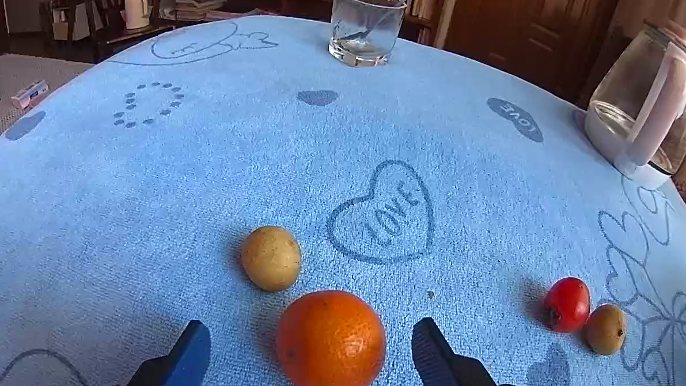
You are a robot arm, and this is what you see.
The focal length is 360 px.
Using the small yellow fruit near (271, 255) as the anchor, say whether the red tomato near (565, 302) is right or left of it in the image.
Options: left | right

right

Would the small yellow fruit near (271, 255) be too wide for fingers opened to 5 centimeters?
Options: Yes | No

No

